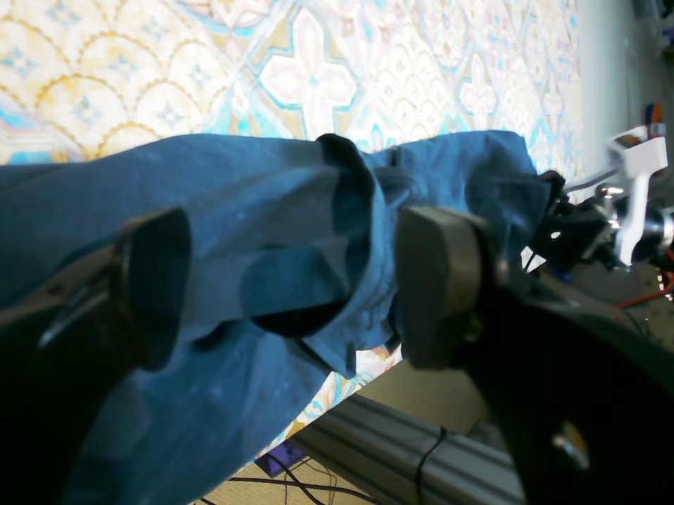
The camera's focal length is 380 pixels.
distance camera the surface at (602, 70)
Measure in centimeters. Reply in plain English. Close to 78cm.
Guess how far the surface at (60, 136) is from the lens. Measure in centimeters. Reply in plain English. Depth: 15cm.
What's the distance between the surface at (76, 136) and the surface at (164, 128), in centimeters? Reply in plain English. I'd say 4cm.
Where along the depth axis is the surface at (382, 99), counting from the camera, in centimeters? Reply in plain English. Estimated at 30cm.
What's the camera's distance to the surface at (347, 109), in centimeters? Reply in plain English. Roughly 27cm from the viewpoint.
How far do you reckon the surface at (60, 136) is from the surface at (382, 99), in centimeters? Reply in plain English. Looks like 23cm.
